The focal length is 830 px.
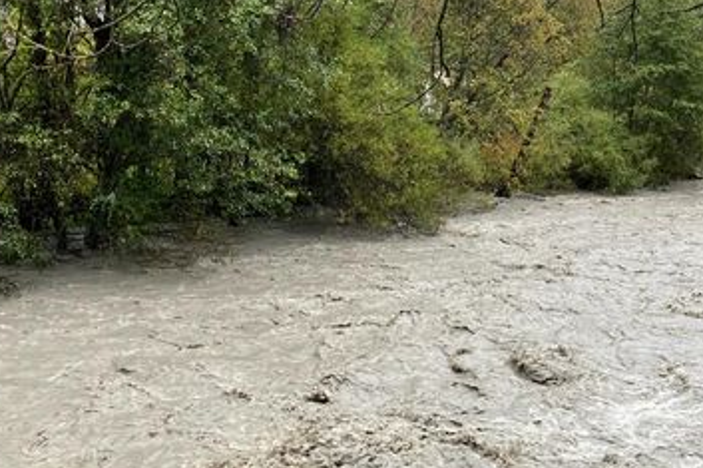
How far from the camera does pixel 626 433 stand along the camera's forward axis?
636 centimetres

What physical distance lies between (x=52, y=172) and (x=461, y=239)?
6.94 m

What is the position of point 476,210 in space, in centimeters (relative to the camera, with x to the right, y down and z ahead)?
(278, -53, 1823)

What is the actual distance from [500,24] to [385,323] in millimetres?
12206

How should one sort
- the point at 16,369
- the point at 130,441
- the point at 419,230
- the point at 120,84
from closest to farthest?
the point at 130,441, the point at 16,369, the point at 120,84, the point at 419,230

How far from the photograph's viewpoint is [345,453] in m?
5.88

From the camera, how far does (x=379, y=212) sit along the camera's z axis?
591 inches

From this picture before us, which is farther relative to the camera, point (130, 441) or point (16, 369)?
point (16, 369)

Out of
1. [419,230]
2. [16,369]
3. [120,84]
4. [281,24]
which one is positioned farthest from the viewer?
[419,230]

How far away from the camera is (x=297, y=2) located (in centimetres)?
212

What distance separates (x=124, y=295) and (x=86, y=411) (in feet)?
12.5

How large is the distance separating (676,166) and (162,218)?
1617 cm

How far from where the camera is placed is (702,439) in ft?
20.2

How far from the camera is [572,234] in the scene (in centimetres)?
1541

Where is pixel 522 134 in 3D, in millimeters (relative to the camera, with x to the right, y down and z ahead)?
(4203, -2438, 20004)

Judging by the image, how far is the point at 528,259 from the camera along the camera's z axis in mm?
13089

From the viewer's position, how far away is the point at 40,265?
11900 millimetres

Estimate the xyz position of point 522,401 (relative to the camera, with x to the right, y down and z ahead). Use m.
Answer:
(1.46, 1.42, 7.12)

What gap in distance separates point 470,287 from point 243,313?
3.15 meters

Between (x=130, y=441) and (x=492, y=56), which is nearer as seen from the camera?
(x=130, y=441)

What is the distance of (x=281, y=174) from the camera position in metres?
13.5

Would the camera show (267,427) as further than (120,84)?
No

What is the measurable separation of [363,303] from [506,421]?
162 inches
